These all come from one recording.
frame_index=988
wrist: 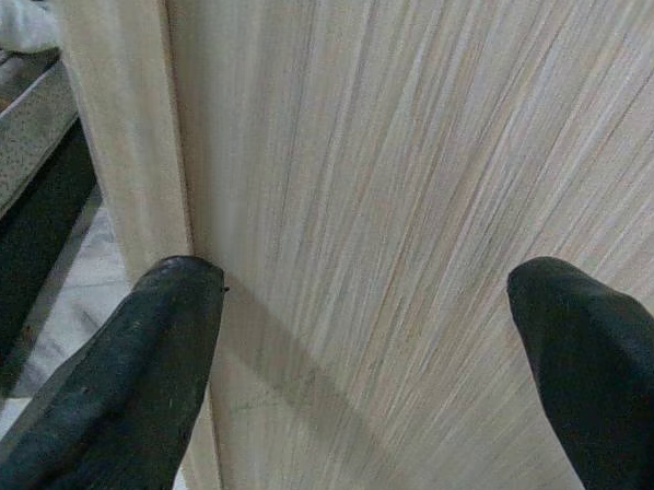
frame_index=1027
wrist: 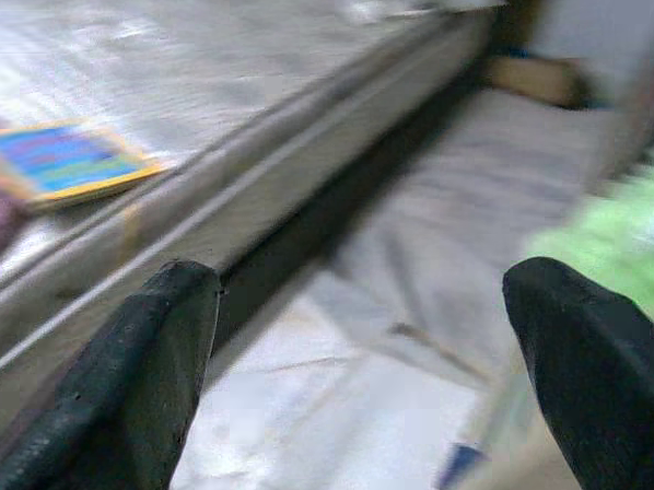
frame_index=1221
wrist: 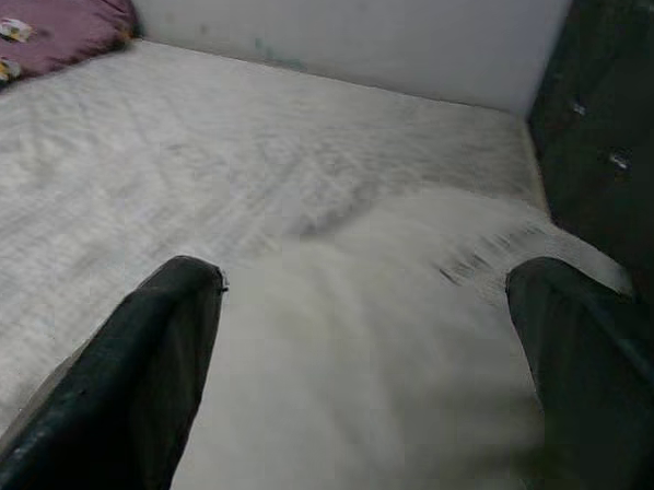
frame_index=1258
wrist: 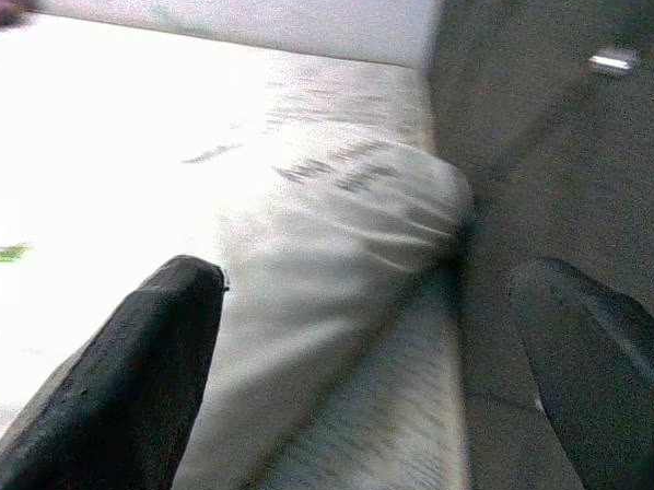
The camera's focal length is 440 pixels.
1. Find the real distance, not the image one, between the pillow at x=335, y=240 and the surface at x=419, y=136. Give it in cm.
approximately 59.6 cm
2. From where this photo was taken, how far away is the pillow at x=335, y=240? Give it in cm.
approximately 40.6 cm
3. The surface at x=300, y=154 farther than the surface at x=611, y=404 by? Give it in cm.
approximately 42.8 cm
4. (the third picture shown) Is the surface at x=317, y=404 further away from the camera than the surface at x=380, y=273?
nope
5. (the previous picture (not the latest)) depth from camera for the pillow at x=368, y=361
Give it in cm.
approximately 31.1 cm
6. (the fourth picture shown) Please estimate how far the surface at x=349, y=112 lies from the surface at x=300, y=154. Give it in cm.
approximately 54.9 cm
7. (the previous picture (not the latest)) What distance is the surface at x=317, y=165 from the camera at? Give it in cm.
approximately 87.7 cm
